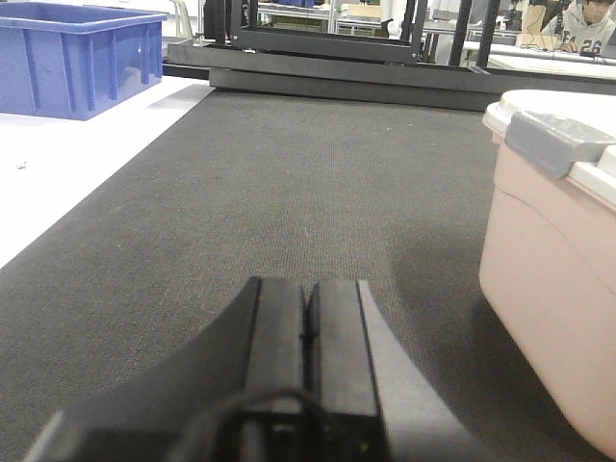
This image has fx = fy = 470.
Which of the surface at (x=62, y=154) and the blue crate at (x=71, y=58) is the camera farther from? The blue crate at (x=71, y=58)
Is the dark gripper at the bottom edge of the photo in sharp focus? No, it's blurry.
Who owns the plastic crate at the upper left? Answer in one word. Unknown
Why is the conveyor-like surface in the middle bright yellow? It isn't yellow; the surface in the middle is dark grey.
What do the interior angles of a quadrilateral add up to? The interior angles of a quadrilateral add up to 360 degrees.
